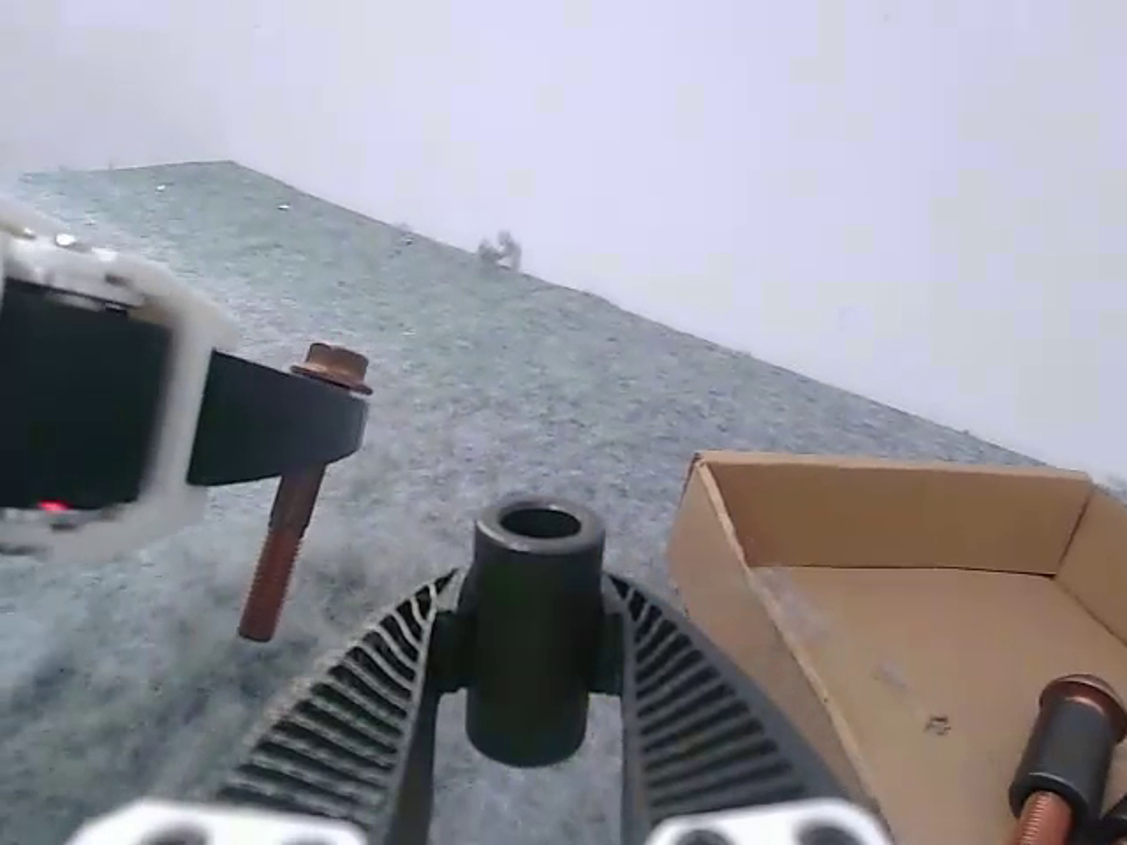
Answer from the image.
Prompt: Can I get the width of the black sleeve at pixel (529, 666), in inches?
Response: 0.8 inches

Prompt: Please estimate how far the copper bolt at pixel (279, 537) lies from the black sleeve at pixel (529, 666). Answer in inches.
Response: 3.4 inches

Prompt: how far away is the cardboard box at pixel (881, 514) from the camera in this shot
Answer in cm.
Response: 25.3 centimeters

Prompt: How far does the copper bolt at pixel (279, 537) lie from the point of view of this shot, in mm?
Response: 176 millimeters

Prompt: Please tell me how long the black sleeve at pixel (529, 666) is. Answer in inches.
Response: 1.5 inches

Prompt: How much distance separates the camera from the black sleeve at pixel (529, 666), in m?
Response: 0.112 meters

